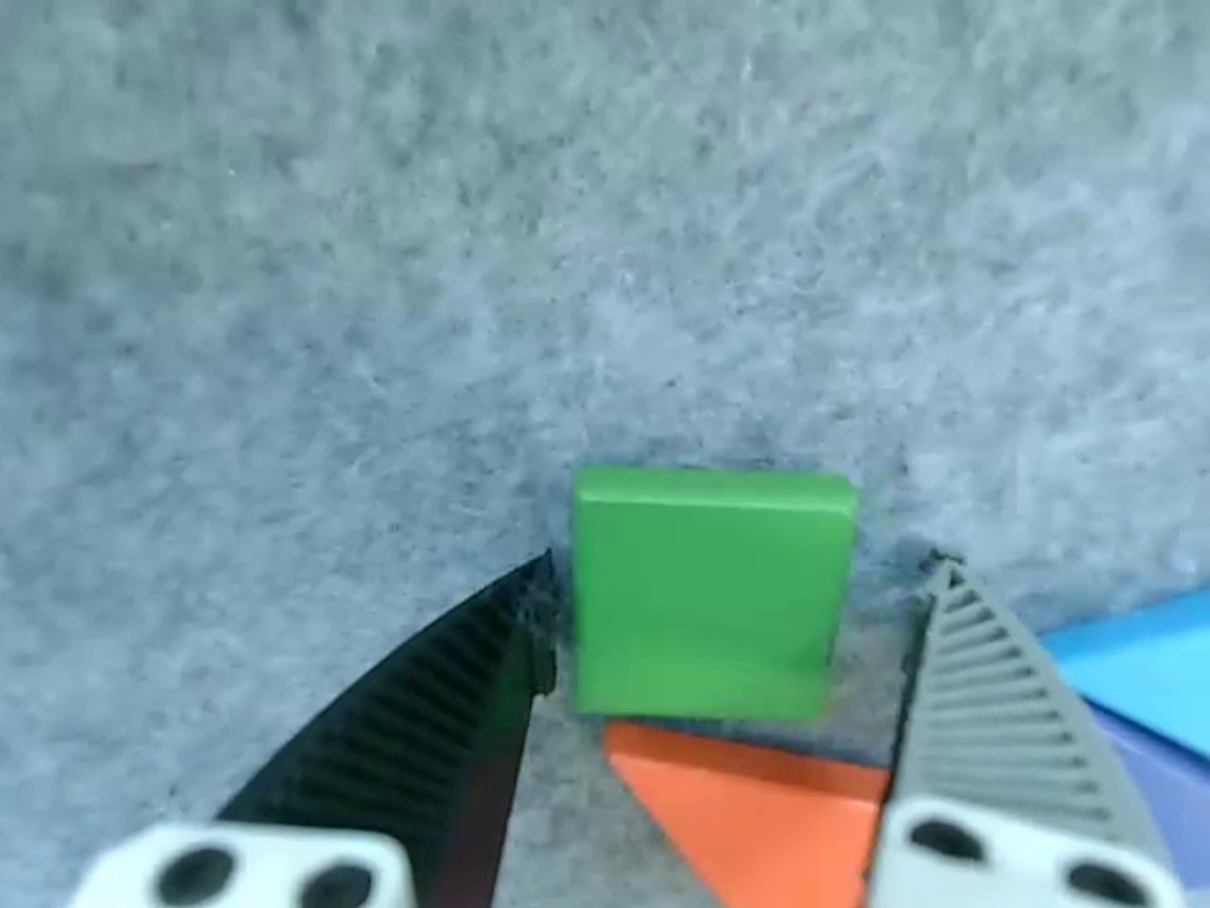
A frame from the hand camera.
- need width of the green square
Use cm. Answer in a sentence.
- Side to side, the width of the green square is about 3.4 centimeters.
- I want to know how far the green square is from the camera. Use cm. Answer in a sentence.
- From the look of it, the green square is 10.8 centimeters from the camera.
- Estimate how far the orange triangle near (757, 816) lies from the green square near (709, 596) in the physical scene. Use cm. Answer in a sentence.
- Measured point to point, the green square and the orange triangle are 3.7 centimeters apart.
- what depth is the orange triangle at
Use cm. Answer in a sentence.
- From where the picture was taken, the orange triangle is about 12.2 centimeters away.
